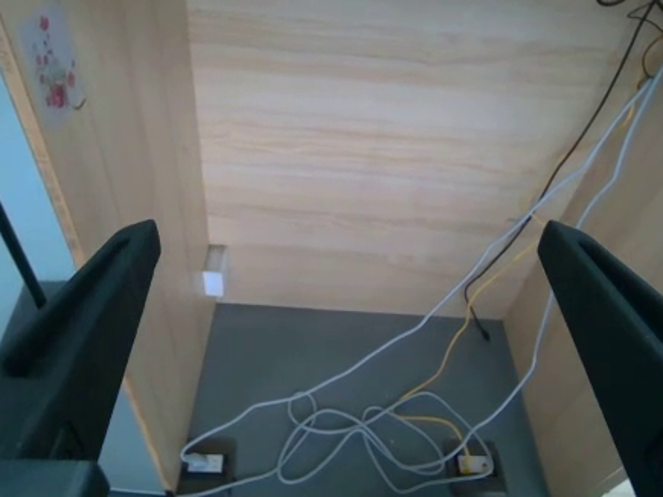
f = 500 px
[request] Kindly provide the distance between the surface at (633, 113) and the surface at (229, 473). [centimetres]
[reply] 95.5 centimetres
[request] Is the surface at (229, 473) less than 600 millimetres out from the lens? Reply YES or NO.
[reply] NO
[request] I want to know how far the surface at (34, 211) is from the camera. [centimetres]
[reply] 129.8 centimetres
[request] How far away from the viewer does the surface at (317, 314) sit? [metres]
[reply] 1.221 metres
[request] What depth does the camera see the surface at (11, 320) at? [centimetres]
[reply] 112.0 centimetres
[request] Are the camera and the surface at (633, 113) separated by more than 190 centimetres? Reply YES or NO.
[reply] NO
